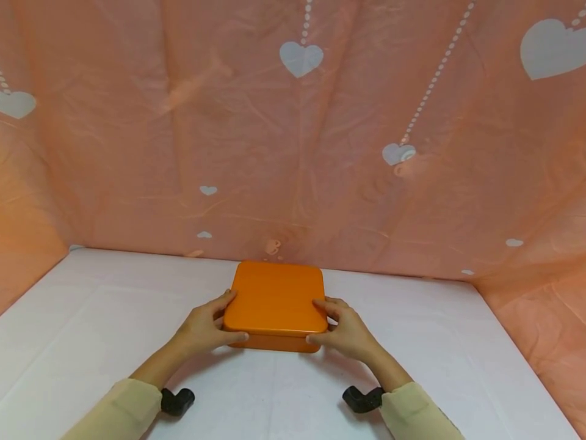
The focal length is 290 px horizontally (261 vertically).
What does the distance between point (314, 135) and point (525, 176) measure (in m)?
0.357

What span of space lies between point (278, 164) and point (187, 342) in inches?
13.65

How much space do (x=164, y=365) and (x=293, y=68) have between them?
488 millimetres

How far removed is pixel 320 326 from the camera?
1.680 feet

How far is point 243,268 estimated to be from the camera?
2.028 feet

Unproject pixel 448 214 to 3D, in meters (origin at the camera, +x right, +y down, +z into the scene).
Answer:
(0.312, -0.012, 0.577)

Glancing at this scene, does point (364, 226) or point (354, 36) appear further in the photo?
point (364, 226)

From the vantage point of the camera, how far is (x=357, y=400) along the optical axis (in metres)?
0.422

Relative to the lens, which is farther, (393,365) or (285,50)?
(393,365)

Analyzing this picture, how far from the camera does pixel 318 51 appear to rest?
1.279ft

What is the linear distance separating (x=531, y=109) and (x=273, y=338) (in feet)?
1.846

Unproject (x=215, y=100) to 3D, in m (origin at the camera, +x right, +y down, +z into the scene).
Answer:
(-0.116, -0.199, 0.435)

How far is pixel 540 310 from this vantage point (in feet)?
1.911

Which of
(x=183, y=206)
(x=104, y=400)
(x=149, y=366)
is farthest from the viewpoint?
(x=183, y=206)

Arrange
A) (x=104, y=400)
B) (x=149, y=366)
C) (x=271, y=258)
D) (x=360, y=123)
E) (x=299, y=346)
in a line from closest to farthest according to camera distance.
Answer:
(x=104, y=400) → (x=149, y=366) → (x=360, y=123) → (x=299, y=346) → (x=271, y=258)

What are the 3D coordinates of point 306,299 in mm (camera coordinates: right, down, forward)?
(25, 169, 550)

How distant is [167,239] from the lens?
67.1 cm

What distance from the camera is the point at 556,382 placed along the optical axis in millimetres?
529

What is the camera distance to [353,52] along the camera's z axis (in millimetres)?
396

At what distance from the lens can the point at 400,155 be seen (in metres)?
0.512

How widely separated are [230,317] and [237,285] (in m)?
0.081

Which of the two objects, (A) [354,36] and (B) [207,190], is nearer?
(A) [354,36]

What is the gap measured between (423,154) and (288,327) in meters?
0.410
